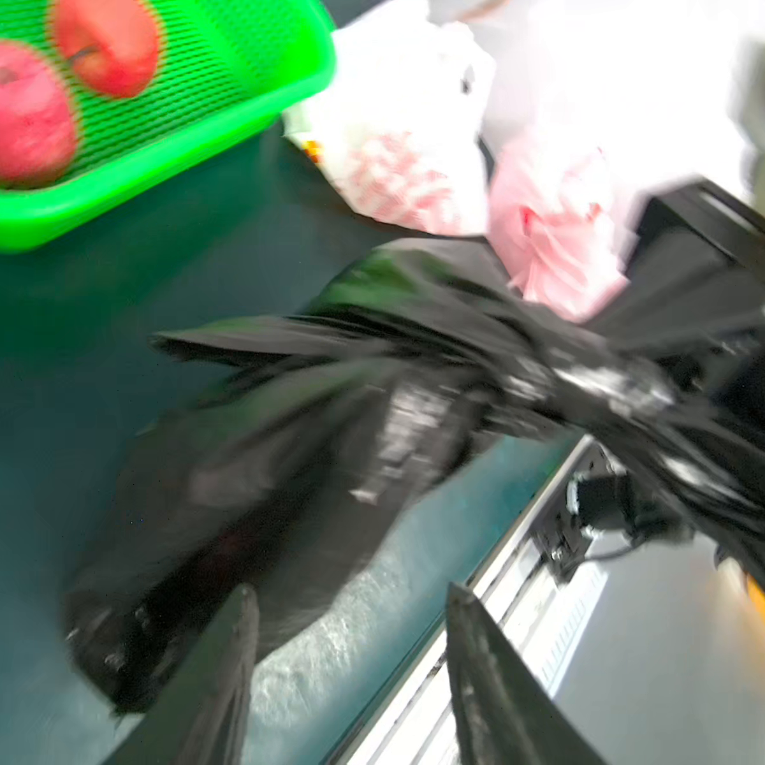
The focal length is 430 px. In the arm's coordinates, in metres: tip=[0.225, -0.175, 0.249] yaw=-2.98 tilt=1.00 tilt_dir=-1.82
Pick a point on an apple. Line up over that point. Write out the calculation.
Apple: at (6, 97)
Going straight down, the gripper lands at: (165, 587)
Error right in the image ≈ -0.144 m
Error up in the image ≈ 0.253 m
Image right, in the arm's axes = (cos(yaw), sin(yaw)) = (cos(-2.98), sin(-2.98)) = (-0.987, -0.161)
Image up, in the arm's axes = (-sin(yaw), cos(yaw)) = (0.161, -0.987)
Move = error right × image right + error up × image up = -0.144 × (-0.987, -0.161) + 0.253 × (0.161, -0.987) = (0.183, -0.227) m
New position = tip + move = (0.225, -0.175) + (0.183, -0.227) = (0.408, -0.402) m
Distance to move = √(0.183² + (-0.227)²) = 0.292 m
Lined up to begin with (within 0.02 m)? 0.292 ≥ 0.02, so no
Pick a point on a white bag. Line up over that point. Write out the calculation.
White bag: at (388, 131)
Going straight down, the gripper lands at: (165, 587)
Error right in the image ≈ 0.134 m
Error up in the image ≈ 0.393 m
Image right, in the arm's axes = (cos(yaw), sin(yaw)) = (cos(-2.98), sin(-2.98)) = (-0.987, -0.161)
Image up, in the arm's axes = (-sin(yaw), cos(yaw)) = (0.161, -0.987)
Move = error right × image right + error up × image up = 0.134 × (-0.987, -0.161) + 0.393 × (0.161, -0.987) = (-0.069, -0.409) m
New position = tip + move = (0.225, -0.175) + (-0.069, -0.409) = (0.156, -0.584) m
Distance to move = √((-0.069)² + (-0.409)²) = 0.415 m
Lined up to begin with (within 0.02 m)? 0.415 ≥ 0.02, so no
